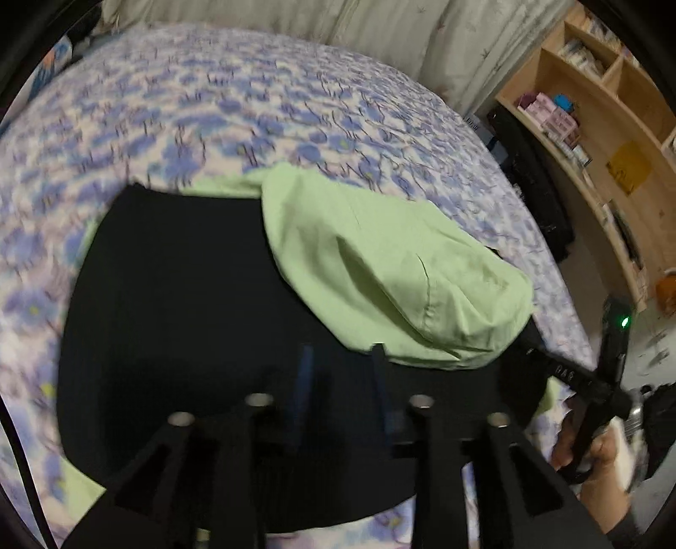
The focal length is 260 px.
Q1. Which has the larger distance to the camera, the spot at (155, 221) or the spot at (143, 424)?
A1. spot at (155, 221)

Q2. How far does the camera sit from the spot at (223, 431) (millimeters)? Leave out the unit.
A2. 63

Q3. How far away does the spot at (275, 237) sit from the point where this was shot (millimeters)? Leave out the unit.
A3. 201

